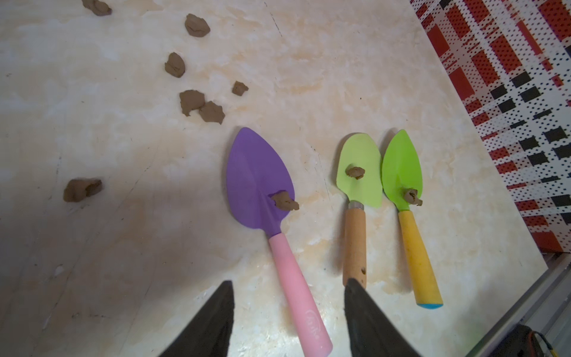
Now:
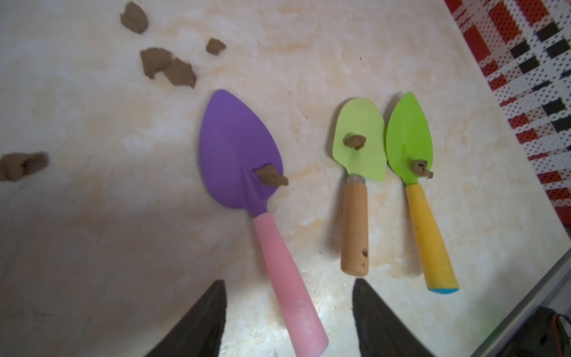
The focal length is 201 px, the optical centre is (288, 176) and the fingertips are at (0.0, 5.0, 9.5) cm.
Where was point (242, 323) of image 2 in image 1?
[258, 329]
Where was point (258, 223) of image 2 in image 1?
[273, 241]
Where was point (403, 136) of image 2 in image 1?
[396, 167]
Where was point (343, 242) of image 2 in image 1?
[345, 260]
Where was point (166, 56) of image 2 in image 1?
[200, 98]
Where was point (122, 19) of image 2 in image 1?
[166, 66]
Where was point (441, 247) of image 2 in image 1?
[428, 267]
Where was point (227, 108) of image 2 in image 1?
[250, 143]
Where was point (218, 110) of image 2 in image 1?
[242, 145]
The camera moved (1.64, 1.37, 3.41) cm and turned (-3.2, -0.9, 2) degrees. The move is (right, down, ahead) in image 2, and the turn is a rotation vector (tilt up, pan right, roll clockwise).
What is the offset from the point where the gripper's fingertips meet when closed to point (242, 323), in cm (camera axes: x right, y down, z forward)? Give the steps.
Match in image 1: (258, 329)
Lens distortion: small
Corrected for the turn = (258, 329) rotated by (3.2, 0.9, -2) degrees = (267, 313)
Disparity in x = 267 − 242 = 25 px
Pixels from centre = 267 − 288 = -21 px
Depth = (focal length × move right − pixels from centre × move ahead) ÷ disparity = (201 × 1.64 − (-21) × 3.41) ÷ 25 = (329.64 − (-71.61)) ÷ 25 = 401.25 ÷ 25 = 16.1 cm
Right of the camera ≈ -3.7 cm
Down from the camera ≈ 11.0 cm
From the fingertips = (right, down, depth) − fingertips = (-3.7, 11.0, 16.1) − (0.0, 5.0, 9.5) = (-3.7, 6.0, 6.6) cm
Between the fingers? no
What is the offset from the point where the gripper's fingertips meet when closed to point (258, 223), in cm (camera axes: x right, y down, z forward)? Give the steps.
Match in image 1: (273, 241)
Lens distortion: small
Corrected for the turn = (273, 241) rotated by (3.2, 0.9, -2) degrees = (278, 229)
Disparity in x = 278 − 258 = 20 px
Pixels from centre = 278 − 288 = -10 px
Depth = (focal length × move right − pixels from centre × move ahead) ÷ disparity = (201 × 1.64 − (-10) × 3.41) ÷ 20 = (329.64 − (-34.1)) ÷ 20 = 363.74 ÷ 20 = 18.2 cm
Right of the camera ≈ -2.7 cm
Down from the camera ≈ 4.0 cm
From the fingertips = (right, down, depth) − fingertips = (-2.7, 4.0, 18.2) − (0.0, 5.0, 9.5) = (-2.7, -1.0, 8.7) cm
Between the fingers? no
